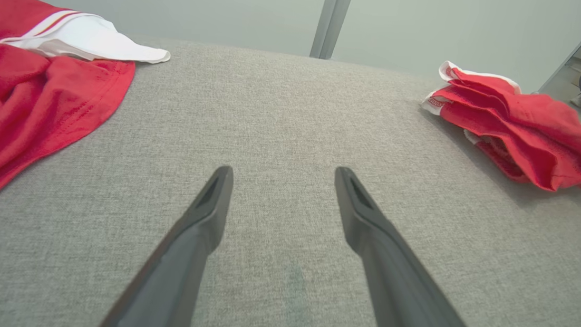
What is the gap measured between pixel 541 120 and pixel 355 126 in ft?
0.569

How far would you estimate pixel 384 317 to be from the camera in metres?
0.065

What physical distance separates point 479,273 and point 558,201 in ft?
0.517

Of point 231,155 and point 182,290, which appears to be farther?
point 231,155

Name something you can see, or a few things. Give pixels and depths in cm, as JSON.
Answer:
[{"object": "garment", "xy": [517, 132], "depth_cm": 23.7}]

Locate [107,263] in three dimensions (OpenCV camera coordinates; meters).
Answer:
(-0.091, 0.050, 0.120)

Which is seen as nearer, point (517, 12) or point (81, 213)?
point (81, 213)

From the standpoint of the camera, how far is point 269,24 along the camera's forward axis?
638 millimetres

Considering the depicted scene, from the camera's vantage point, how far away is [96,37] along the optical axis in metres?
0.251

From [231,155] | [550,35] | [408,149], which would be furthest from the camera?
[550,35]

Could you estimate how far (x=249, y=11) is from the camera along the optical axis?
60.7 cm

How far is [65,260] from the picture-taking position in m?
0.116

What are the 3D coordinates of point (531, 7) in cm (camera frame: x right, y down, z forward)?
(75.1, -48.5, 78.5)

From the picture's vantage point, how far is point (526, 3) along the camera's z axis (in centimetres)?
77.1

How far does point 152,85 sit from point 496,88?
1.108ft

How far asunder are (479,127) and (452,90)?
0.164ft

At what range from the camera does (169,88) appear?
22.8 centimetres

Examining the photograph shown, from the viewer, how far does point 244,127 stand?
8.36 inches
